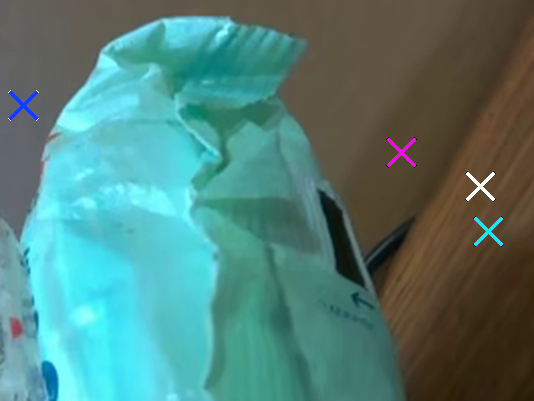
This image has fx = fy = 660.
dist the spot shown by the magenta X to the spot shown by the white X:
29 mm
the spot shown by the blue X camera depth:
189 mm
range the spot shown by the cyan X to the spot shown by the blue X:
153 mm
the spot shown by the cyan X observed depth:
224 mm
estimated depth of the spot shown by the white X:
233 mm
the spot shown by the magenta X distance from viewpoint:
239 mm
